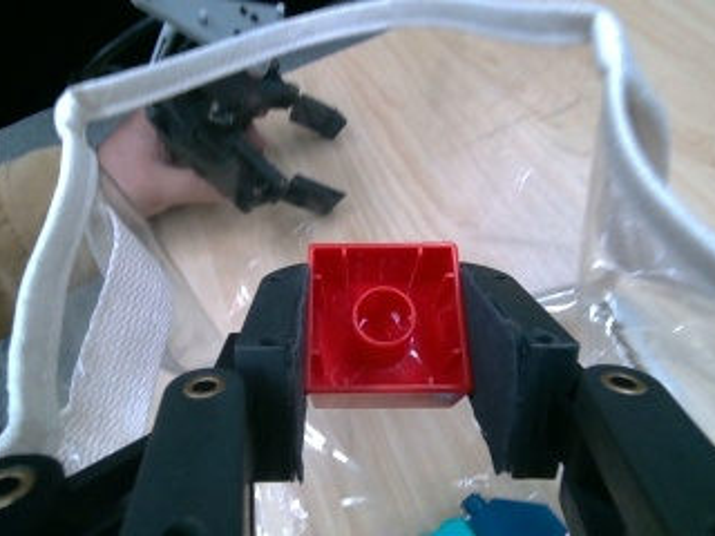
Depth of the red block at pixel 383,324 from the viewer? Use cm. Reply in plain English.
Roughly 11.2cm from the viewpoint.
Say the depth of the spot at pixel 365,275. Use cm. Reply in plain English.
Its depth is about 11.8cm.
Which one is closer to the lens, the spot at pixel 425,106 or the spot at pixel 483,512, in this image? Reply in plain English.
the spot at pixel 483,512
